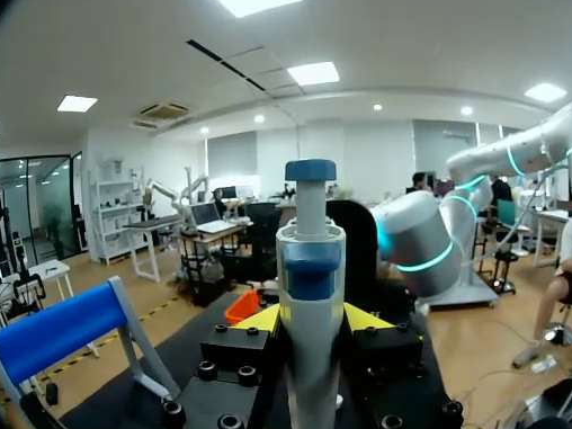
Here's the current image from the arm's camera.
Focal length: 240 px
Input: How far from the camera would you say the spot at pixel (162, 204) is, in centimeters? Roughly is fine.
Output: Depth: 506 centimeters.
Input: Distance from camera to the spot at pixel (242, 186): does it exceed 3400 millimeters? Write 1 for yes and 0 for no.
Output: 1
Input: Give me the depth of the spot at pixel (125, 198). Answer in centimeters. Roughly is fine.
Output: Depth: 409 centimeters.
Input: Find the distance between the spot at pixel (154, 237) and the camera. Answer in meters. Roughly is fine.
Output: Looks like 4.64 meters.
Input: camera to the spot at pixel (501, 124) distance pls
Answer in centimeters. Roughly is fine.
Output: 353 centimeters from the camera.
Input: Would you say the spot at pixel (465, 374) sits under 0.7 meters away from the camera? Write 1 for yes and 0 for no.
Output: 0
